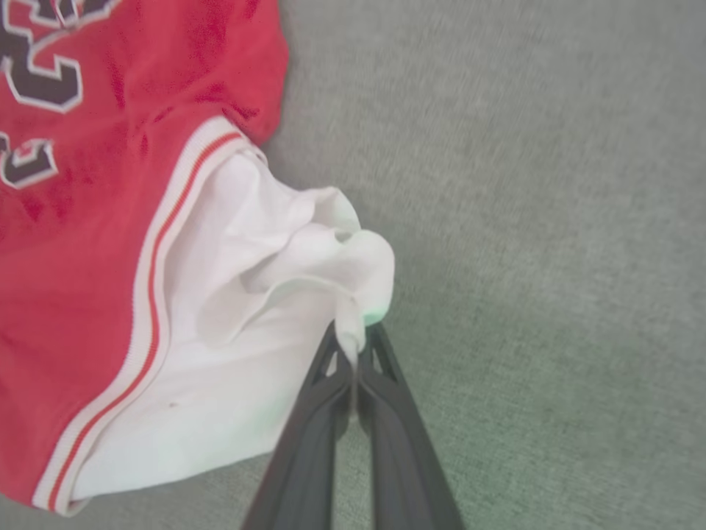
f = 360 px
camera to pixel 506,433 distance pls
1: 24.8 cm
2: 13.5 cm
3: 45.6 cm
2
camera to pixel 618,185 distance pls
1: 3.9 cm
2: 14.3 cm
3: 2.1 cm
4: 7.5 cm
2
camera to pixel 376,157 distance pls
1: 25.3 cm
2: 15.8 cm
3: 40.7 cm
2
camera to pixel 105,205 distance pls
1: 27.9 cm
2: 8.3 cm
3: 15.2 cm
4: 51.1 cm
3
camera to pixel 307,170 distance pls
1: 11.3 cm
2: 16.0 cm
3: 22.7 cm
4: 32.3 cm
2
